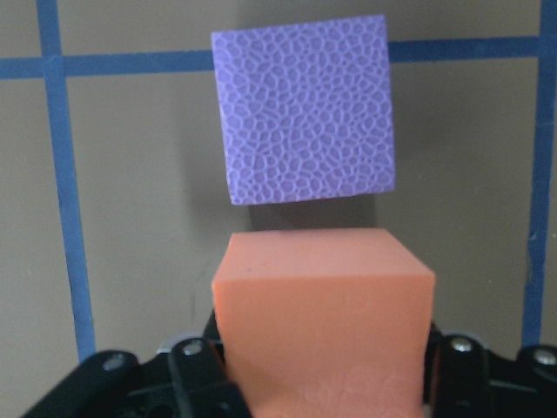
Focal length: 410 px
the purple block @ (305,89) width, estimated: 57 millimetres
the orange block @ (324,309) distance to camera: 119 millimetres
